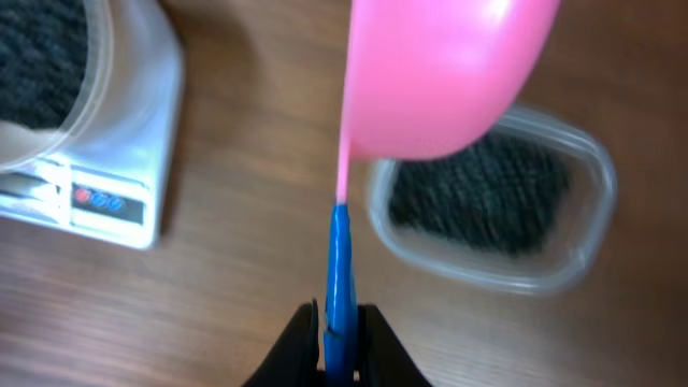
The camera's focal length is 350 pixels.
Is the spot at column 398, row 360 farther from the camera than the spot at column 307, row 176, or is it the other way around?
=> the spot at column 307, row 176
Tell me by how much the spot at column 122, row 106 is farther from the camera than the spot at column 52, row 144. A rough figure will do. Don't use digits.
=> two inches
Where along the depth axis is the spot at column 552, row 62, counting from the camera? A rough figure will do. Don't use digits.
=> eleven inches
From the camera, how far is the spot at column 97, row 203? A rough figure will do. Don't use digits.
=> twelve inches
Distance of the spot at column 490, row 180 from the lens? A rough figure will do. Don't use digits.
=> eleven inches
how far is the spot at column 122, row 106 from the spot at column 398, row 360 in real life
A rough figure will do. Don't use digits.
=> eleven inches
